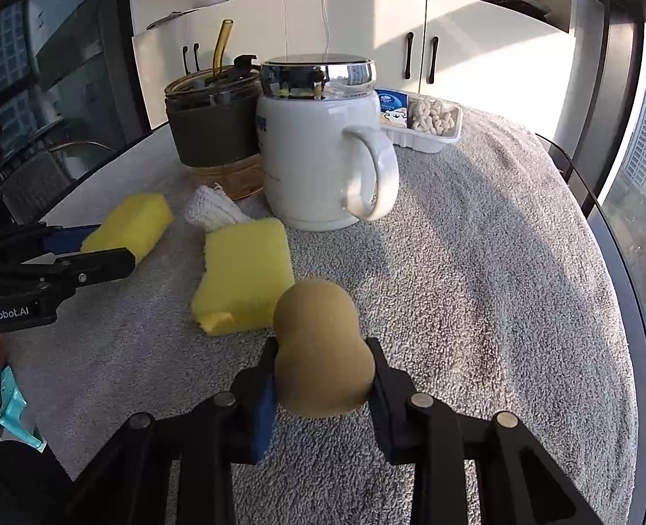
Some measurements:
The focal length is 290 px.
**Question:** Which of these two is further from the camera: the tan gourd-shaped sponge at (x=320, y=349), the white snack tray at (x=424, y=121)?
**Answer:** It's the white snack tray.

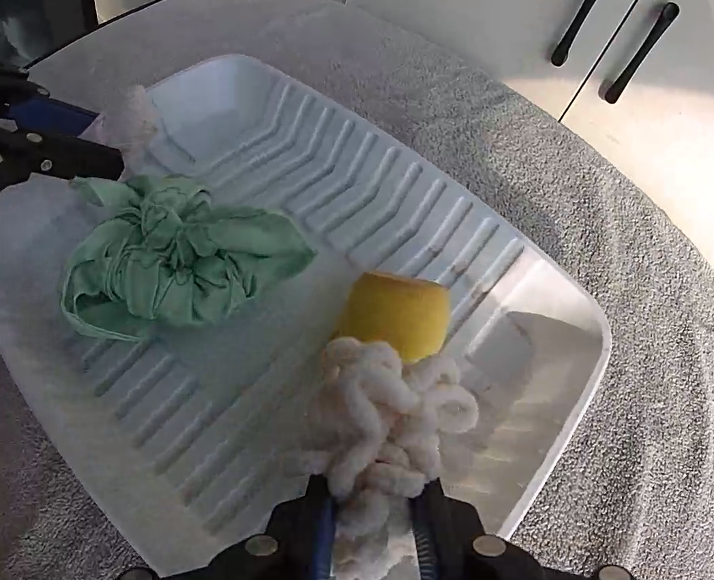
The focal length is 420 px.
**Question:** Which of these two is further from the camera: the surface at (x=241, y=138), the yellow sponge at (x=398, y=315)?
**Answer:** It's the surface at (x=241, y=138).

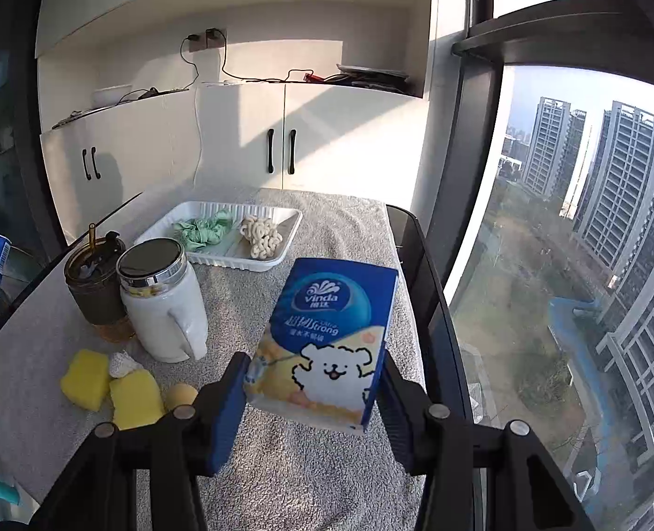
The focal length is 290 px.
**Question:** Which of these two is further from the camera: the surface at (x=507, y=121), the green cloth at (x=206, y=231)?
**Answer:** It's the surface at (x=507, y=121).

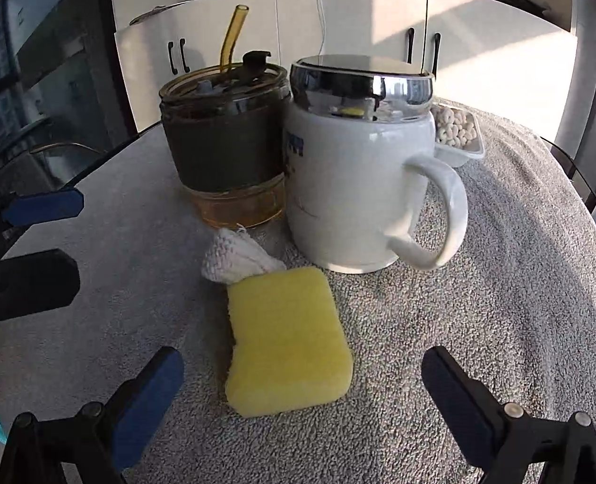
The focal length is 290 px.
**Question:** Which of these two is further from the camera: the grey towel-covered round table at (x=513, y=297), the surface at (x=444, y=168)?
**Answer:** It's the grey towel-covered round table at (x=513, y=297).

